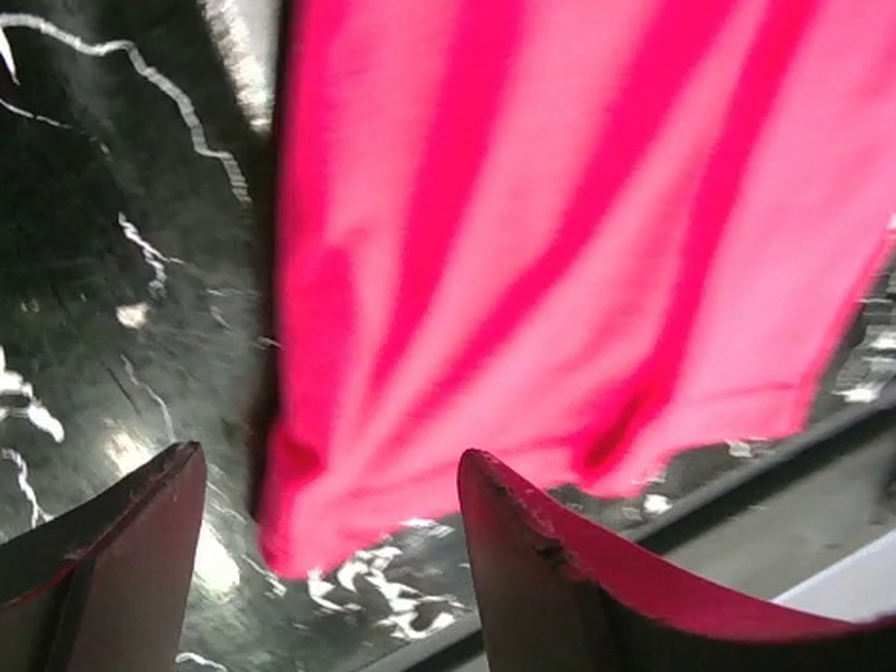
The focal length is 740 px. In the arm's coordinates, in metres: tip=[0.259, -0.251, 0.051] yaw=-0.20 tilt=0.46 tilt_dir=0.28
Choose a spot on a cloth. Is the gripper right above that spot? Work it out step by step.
Cloth: at (608, 146)
Spot straight below the gripper: (270, 356)
Error right in the image ≈ 0.081 m
Error up in the image ≈ 0.044 m
Image right, in the arm's axes = (cos(yaw), sin(yaw)) = (cos(-0.20), sin(-0.20)) = (0.980, -0.199)
Image up, in the arm's axes = (-sin(yaw), cos(yaw)) = (0.199, 0.980)
Move = error right * image right + error up * image up = 0.081 * (0.980, -0.199) + 0.044 * (0.199, 0.980) = (0.088, 0.027) m
New position = tip + move = (0.259, -0.251) + (0.088, 0.027) = (0.347, -0.224) m
Distance to move = sqrt(0.088^2 + 0.027^2) = 0.092 m
Lined up (within 0.02 m)? 0.092 >= 0.02, so no
